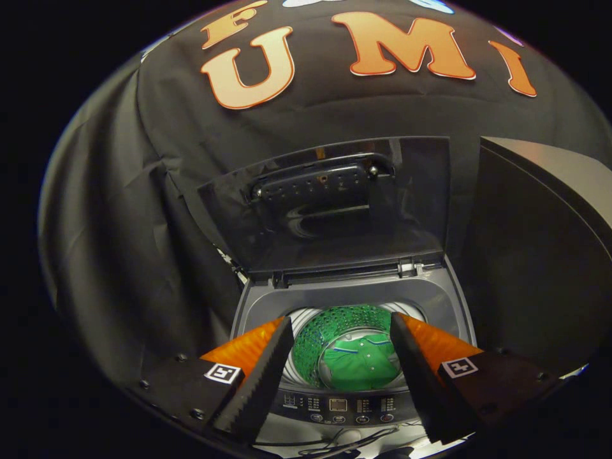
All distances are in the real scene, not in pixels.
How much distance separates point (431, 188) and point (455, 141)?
43.8 cm

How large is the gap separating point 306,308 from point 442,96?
726 mm

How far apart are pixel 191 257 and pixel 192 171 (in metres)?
0.396

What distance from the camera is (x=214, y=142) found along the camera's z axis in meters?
0.665

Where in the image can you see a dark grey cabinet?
(570, 217)

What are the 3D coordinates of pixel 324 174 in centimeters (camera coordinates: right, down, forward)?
(2.1, -7.8, 24.9)

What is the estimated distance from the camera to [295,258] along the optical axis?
0.342m

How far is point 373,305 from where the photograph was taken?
0.345 meters

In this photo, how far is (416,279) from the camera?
0.906 feet

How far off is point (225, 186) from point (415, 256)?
31.7 cm

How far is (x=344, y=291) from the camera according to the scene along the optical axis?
324 millimetres

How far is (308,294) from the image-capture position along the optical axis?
1.127 ft

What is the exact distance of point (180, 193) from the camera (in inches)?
27.56

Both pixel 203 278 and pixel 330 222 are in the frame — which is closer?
pixel 330 222

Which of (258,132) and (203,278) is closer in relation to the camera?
(258,132)

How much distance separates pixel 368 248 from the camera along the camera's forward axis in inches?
11.91

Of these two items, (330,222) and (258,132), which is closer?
(330,222)

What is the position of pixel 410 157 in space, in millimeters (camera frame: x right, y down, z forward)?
(125, -104, 220)
